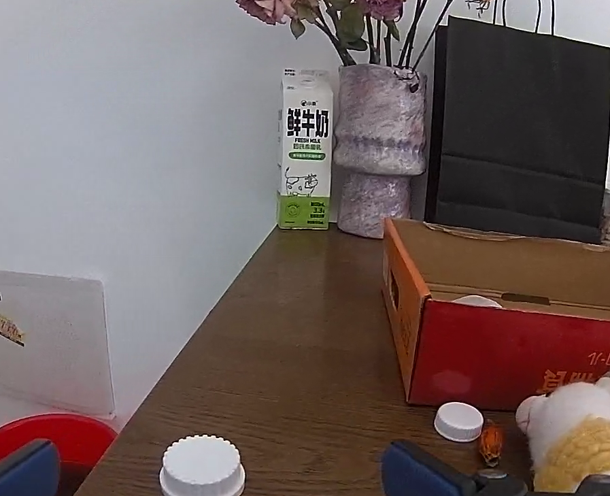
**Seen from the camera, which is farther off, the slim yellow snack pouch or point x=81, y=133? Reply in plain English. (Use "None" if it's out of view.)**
None

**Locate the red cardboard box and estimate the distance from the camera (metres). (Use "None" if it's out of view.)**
x=532, y=360, 0.285 m

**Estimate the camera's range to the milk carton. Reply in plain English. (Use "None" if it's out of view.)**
That's 0.708 m.

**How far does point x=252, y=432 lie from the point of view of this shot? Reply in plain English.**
The camera is 0.268 m from point x=252, y=432.

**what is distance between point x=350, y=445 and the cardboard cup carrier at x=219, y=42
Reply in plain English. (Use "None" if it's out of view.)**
None

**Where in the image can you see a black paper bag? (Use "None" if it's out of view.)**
x=519, y=136

